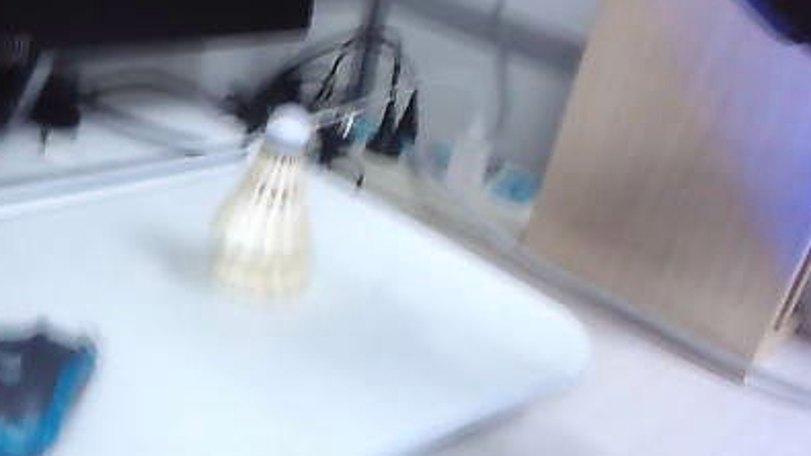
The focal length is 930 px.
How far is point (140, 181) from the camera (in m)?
0.681
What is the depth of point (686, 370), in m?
0.689
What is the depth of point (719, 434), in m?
0.623
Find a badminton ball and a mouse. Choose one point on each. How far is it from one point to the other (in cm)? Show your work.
Badminton ball: at (261, 226), depth ≈ 55.2 cm
Mouse: at (9, 395), depth ≈ 39.9 cm
Gap across the image ≈ 12.2 cm
Depth gap = 55.2 − 39.9 = 15.3 cm
Straight-line distance = √(gap across the image² + depth gap²) = √(12.2² + 15.3²) = 19.6 cm
